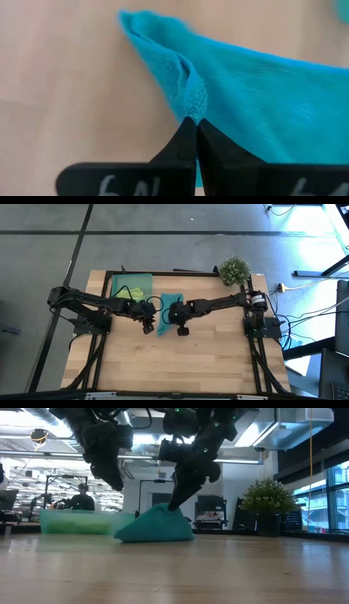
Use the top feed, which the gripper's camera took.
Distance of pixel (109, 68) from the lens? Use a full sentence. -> Pixel (109, 68) lies at roughly 6.5 in from the camera.
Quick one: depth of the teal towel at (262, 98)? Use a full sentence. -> The teal towel at (262, 98) sits 7.0 in from the camera.
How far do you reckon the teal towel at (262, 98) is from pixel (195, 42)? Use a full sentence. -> The segment joining the teal towel at (262, 98) and pixel (195, 42) has a length of 3.4 in.
